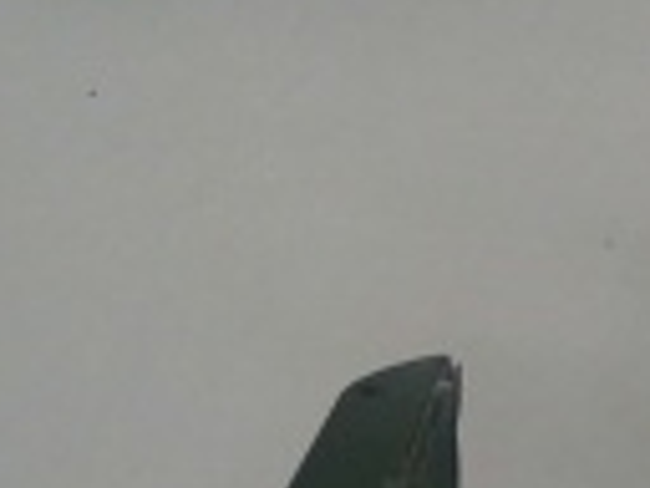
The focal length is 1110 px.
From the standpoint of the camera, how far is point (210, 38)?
0.720 ft

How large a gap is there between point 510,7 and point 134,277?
77 mm

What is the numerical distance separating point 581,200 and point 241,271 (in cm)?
5.2

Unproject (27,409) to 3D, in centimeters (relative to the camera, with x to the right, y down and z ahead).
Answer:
(-4.2, 2.4, 17.2)

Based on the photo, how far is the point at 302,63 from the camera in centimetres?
20.4

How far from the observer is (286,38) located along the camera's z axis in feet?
0.693

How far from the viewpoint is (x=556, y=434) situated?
0.134 m

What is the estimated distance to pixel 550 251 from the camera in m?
0.155

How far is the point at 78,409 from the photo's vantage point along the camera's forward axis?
0.168m

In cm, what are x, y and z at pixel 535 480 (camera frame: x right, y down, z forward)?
(2.5, 2.9, 13.1)

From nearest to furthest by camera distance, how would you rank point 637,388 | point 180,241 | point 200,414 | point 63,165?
point 637,388
point 200,414
point 180,241
point 63,165

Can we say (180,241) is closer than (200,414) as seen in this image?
No

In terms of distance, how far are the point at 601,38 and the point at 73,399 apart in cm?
9.9

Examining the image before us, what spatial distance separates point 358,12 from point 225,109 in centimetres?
3.0

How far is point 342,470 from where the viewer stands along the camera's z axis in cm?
8.0

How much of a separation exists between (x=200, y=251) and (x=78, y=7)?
8.3 centimetres

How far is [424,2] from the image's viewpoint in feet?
0.669

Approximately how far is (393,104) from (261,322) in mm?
46

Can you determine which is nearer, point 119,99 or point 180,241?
point 180,241

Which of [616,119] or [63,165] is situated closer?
[616,119]

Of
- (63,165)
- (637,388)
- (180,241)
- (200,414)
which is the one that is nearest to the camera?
(637,388)

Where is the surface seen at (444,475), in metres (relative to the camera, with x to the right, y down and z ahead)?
(0.010, 0.019, 0.088)

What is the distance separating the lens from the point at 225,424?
0.510ft
